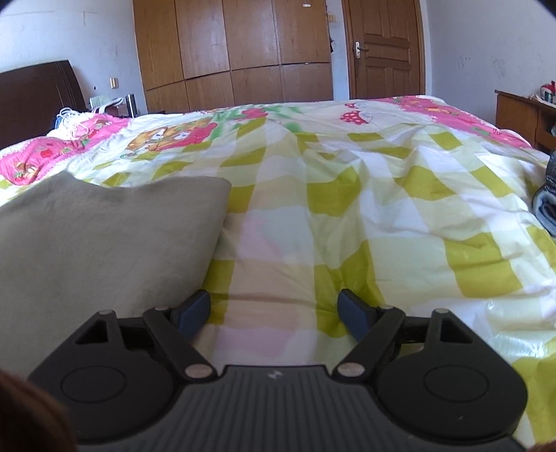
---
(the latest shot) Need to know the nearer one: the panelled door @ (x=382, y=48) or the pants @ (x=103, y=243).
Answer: The pants sits closer.
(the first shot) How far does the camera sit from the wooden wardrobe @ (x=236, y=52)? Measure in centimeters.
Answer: Somewhere near 171.6 cm.
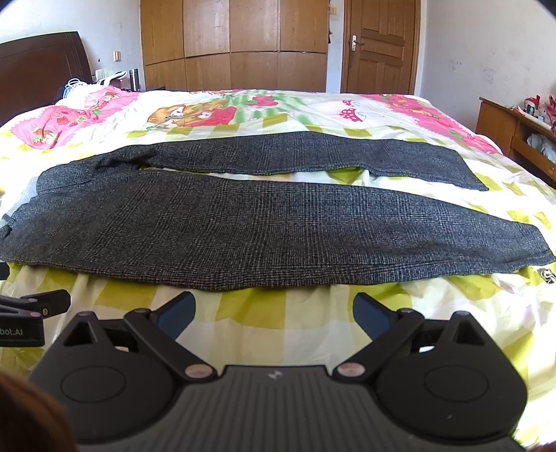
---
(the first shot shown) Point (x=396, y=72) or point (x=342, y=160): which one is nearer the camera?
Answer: Going with point (x=342, y=160).
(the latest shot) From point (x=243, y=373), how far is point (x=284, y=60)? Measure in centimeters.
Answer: I'd say 235.1 cm.
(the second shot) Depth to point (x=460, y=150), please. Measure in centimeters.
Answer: Around 48.5 cm.
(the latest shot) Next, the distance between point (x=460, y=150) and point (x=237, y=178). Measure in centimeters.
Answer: Best guess: 54.0 cm.
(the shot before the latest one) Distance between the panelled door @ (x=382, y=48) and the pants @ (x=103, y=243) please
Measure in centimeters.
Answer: Straight line: 295.5 cm.
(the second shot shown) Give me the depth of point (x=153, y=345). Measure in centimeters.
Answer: Close to 6.5 cm.
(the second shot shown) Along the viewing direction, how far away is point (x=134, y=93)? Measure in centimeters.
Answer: 104.5 cm or so.
